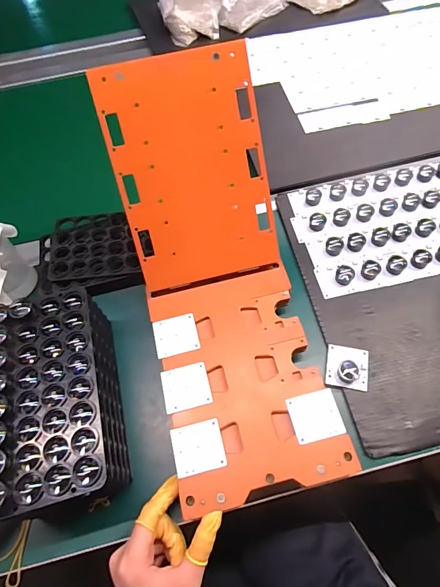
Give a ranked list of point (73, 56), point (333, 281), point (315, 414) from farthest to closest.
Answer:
point (73, 56), point (333, 281), point (315, 414)

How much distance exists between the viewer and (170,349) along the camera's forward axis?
41.0 cm

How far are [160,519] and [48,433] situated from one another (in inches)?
5.09

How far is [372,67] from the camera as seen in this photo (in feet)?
2.132

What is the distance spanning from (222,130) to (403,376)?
0.331m

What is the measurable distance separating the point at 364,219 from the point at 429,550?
618mm

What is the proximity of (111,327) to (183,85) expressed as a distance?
0.284 metres

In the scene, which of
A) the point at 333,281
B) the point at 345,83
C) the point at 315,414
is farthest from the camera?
the point at 345,83

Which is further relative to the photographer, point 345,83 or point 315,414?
point 345,83

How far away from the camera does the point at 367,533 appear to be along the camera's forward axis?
70.1cm

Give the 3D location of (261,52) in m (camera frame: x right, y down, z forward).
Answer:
(0.076, -0.443, 0.678)

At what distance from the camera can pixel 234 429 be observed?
0.368 metres

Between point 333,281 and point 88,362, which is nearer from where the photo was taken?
point 88,362

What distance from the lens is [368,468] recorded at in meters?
0.375

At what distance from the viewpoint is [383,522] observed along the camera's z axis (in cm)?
70.8

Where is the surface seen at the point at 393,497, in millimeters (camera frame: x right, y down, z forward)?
(336, 395, 723)

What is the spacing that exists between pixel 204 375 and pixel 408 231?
1.056 ft

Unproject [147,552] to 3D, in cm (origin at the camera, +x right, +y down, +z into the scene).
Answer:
(-6.3, 22.3, 32.5)

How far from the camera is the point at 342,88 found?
0.634 meters

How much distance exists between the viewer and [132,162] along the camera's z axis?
0.386 m

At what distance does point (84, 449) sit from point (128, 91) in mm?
336

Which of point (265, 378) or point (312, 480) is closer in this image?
point (312, 480)

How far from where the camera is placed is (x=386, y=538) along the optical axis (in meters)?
0.695
